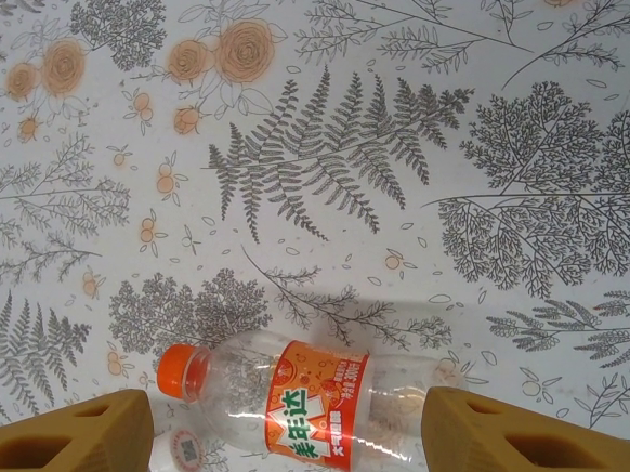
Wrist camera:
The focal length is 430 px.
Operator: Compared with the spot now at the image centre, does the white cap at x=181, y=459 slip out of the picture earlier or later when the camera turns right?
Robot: Earlier
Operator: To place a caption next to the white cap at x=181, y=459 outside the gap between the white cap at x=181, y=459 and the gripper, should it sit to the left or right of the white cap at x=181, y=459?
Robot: Left
